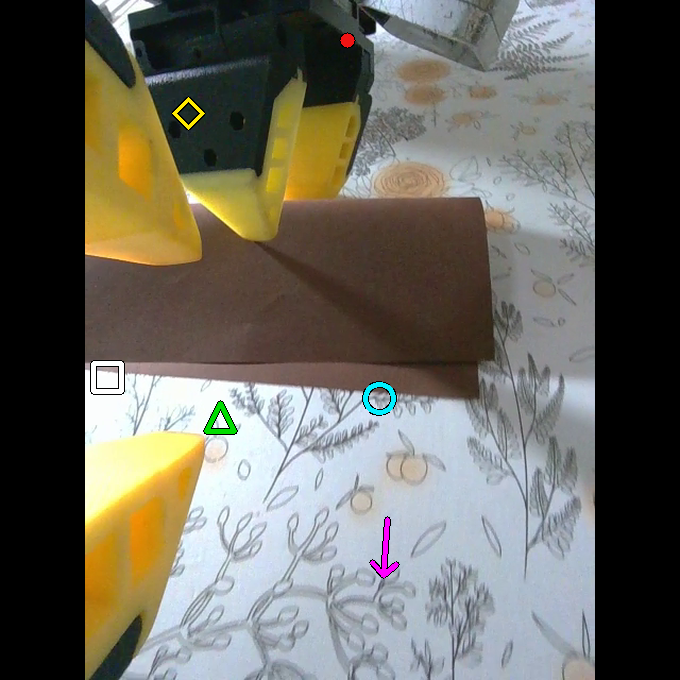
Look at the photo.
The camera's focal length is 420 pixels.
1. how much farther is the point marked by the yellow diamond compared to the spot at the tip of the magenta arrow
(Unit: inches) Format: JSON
{"value_in": 1.0}
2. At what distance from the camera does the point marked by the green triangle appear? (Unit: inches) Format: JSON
{"value_in": 6.1}
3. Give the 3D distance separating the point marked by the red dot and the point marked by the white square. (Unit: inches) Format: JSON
{"value_in": 6.7}
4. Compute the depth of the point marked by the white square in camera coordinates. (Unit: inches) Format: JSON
{"value_in": 6.7}
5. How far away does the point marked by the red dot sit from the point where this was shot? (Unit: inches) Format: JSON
{"value_in": 6.6}
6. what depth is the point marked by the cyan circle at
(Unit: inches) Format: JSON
{"value_in": 6.1}
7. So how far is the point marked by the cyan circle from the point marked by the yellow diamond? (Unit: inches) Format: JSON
{"value_in": 4.8}
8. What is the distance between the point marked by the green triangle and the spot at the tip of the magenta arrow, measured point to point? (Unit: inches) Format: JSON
{"value_in": 3.1}
